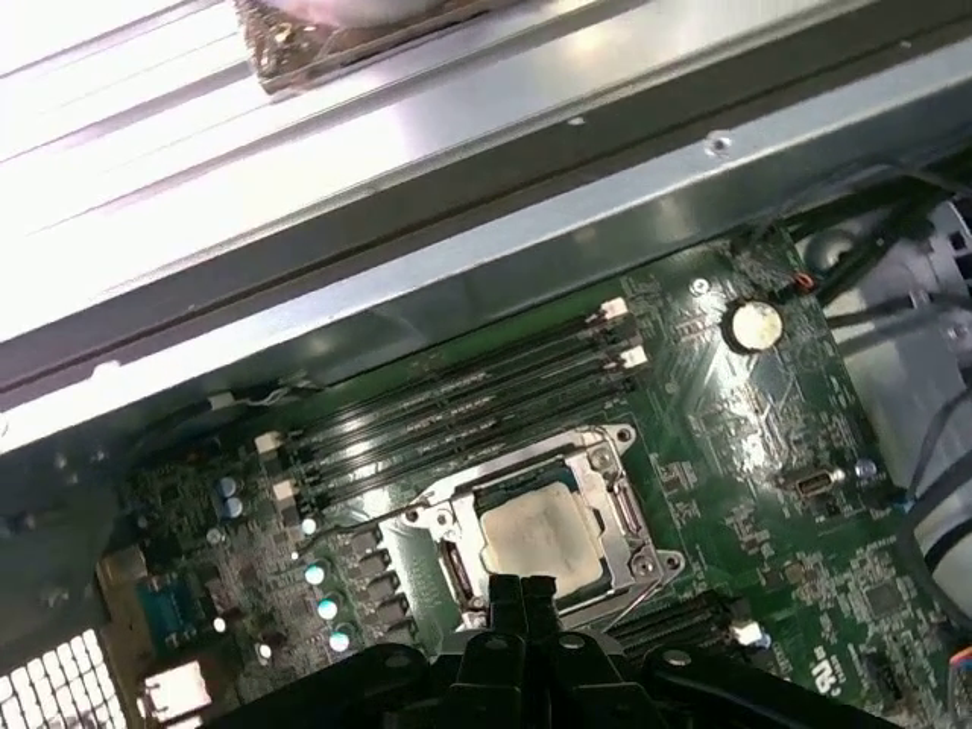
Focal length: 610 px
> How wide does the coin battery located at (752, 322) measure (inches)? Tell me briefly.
The coin battery located at (752, 322) measures 0.9 inches across.
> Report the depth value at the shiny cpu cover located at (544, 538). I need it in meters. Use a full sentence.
From the lens, the shiny cpu cover located at (544, 538) is about 0.241 meters away.
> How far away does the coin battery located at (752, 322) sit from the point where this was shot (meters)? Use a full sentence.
From the lens, the coin battery located at (752, 322) is about 0.244 meters away.
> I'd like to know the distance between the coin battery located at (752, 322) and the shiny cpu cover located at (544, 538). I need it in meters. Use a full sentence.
The segment joining the coin battery located at (752, 322) and the shiny cpu cover located at (544, 538) has a length of 0.121 meters.
